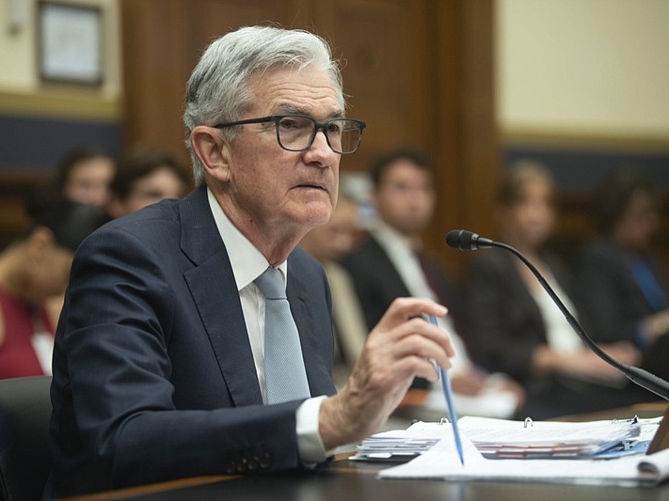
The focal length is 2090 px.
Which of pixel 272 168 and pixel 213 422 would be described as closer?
pixel 213 422

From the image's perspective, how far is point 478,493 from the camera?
2358 mm

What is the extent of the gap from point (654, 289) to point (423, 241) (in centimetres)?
129

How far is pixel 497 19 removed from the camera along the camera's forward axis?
1133 cm

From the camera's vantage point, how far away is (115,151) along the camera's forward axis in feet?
29.0

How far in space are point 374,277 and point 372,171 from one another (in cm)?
92

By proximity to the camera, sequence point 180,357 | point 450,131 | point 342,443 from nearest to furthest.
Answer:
point 342,443, point 180,357, point 450,131

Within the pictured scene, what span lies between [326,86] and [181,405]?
2.27 feet

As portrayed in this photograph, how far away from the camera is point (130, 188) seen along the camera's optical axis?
22.1ft

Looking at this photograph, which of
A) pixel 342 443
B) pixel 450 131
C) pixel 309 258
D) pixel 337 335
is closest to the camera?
pixel 342 443

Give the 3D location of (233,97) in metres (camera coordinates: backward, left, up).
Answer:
(-3.57, 0.17, 0.26)

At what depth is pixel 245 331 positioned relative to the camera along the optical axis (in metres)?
3.34

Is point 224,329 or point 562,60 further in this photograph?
point 562,60

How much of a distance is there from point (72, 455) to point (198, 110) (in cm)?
78

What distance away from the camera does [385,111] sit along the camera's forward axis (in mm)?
11009

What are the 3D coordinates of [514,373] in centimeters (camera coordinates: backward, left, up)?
(-896, -77, -53)

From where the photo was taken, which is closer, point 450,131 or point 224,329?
point 224,329

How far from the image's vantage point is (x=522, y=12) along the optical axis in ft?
37.9

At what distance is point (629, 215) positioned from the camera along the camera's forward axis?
34.8ft

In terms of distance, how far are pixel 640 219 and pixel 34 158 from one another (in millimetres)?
3619

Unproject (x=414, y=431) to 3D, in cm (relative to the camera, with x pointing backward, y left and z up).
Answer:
(-325, -12, -28)

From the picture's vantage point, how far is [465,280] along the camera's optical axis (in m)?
9.50

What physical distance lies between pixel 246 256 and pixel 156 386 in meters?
0.65
